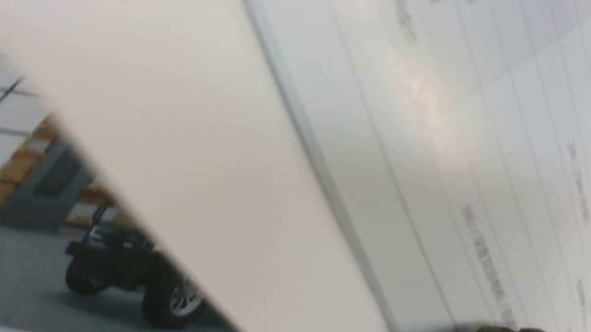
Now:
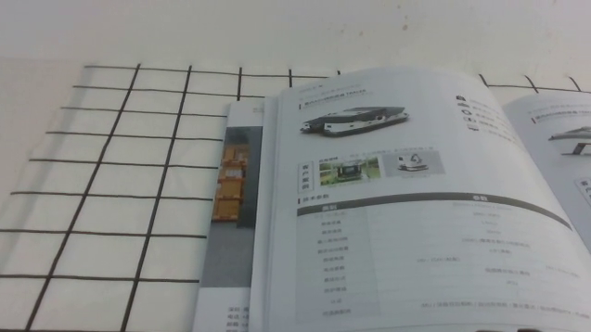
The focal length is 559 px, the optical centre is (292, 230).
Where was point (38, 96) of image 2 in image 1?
out of view
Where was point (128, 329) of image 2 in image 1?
out of view
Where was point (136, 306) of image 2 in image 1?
out of view
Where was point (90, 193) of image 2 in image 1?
out of view
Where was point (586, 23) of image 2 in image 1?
out of view
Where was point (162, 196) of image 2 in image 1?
out of view
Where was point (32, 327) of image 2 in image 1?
out of view
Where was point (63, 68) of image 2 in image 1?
out of view
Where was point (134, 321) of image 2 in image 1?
out of view
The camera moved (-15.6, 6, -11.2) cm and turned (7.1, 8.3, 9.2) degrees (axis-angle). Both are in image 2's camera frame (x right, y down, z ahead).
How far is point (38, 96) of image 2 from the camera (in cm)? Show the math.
In image 1: out of view, so can't triangulate
Depth by eye ≈ 51.0 cm
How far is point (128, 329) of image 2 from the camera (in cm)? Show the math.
In image 1: out of view, so can't triangulate
Depth by eye ≈ 31.1 cm
